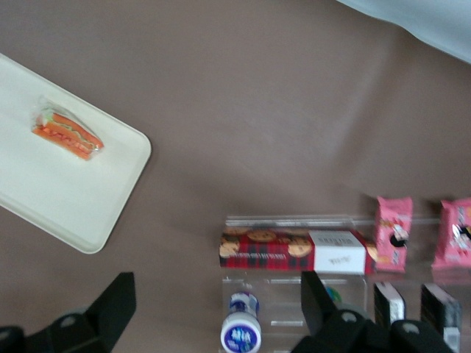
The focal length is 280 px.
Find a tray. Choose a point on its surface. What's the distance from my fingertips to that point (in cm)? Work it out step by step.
Where the fingertips would meet: at (220, 274), depth ≈ 15.5 cm
Tray: at (74, 198), depth ≈ 55.8 cm
Ahead = object depth - fingertip depth = 55.8 - 15.5 = 40.3 cm
Right of the fingertips ≈ -31.6 cm
Down from the fingertips ≈ -1.1 cm
Straight-line distance = √(ahead² + right² + down²) = √(40.3² + (-31.6)² + (-1.1)²) = 51.2 cm
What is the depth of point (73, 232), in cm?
56.4
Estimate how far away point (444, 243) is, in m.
0.460
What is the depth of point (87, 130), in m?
0.544
